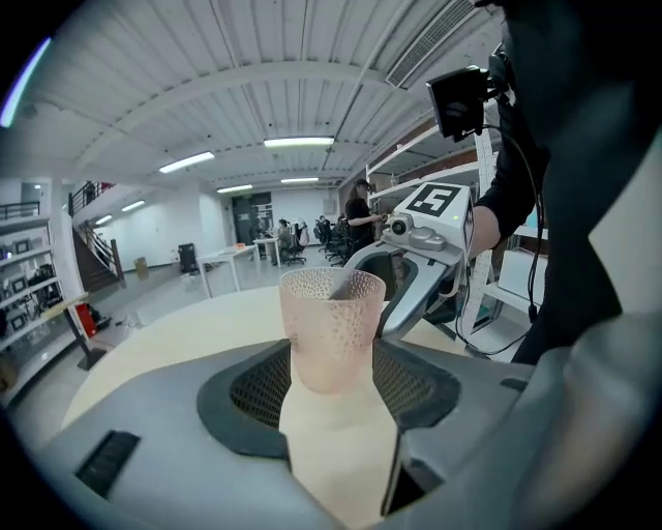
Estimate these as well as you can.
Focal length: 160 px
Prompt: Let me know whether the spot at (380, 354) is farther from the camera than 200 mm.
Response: No.

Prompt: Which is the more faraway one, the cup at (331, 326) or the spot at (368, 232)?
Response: The spot at (368, 232).

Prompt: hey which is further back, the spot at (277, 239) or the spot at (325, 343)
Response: The spot at (277, 239).

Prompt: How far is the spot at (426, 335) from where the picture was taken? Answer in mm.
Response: About 347 mm.

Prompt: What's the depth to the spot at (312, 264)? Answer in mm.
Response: About 4084 mm.

